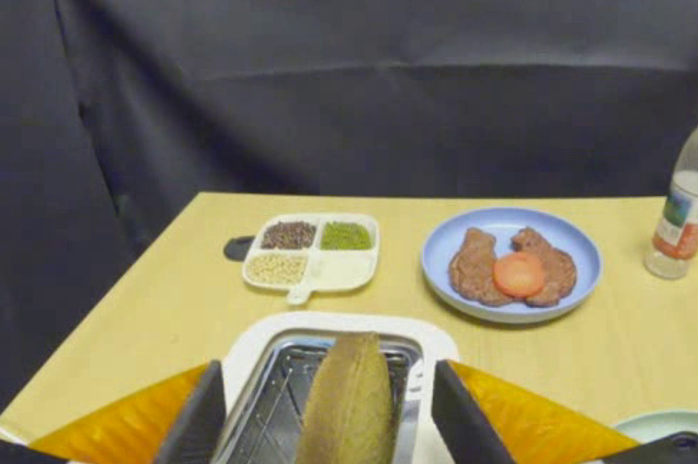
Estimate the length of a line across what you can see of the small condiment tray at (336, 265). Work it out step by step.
True span ≈ 16.1 cm
Edges: (244, 259), (377, 259)
Span in pixels = 377 - 244 = 133 px
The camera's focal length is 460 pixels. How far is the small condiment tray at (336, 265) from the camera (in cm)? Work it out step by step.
Depth = focal length × true span / span in pixels = 460 × 16.1 / 133 = 55.7 cm
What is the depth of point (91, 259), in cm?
79.6
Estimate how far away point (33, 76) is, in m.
0.648
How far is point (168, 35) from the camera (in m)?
0.716
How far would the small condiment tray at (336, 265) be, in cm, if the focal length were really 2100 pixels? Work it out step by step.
Depth = focal length × true span / span in pixels = 2100 × 16.1 / 133 = 254.2 cm
